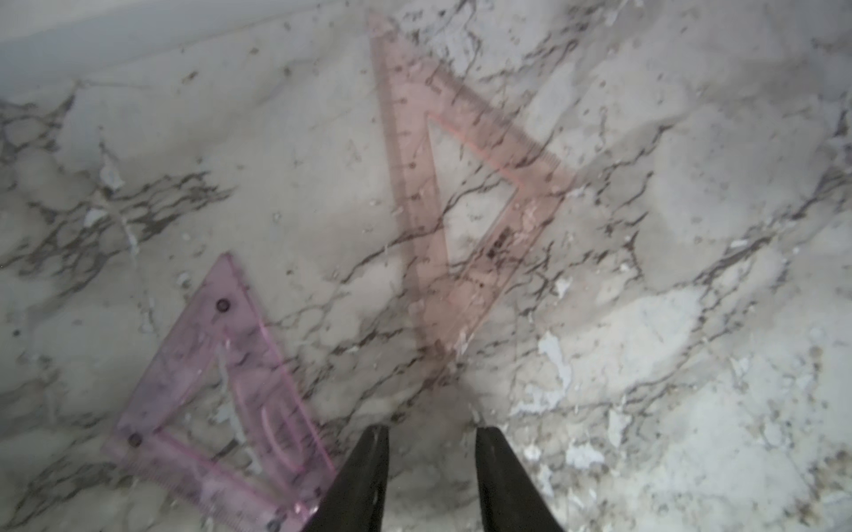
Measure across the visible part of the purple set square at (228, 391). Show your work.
Real span ~ 6.3 cm
Opposite edges: (158, 349), (326, 450)
Apparent span = sqrt((326 - 158)**2 + (450 - 349)**2) = 196 px
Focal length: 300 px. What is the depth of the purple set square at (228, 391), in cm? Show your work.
Depth = focal length * real span / apparent span = 300 * 6.3 / 196 = 9.6 cm
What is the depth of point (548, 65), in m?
0.10
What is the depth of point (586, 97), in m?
0.10
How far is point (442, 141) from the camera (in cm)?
10.1
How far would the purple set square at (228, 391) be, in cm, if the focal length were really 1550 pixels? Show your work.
Depth = focal length * real span / apparent span = 1550 * 6.3 / 196 = 49.8 cm
